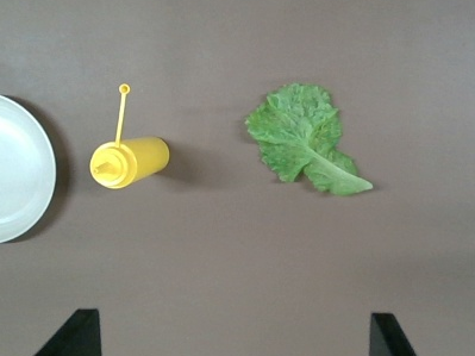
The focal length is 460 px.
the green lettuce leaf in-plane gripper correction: Right: 4.5 centimeters, up: 4.7 centimeters.
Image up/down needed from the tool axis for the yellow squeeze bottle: Up.
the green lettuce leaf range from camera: 57.6 centimeters.
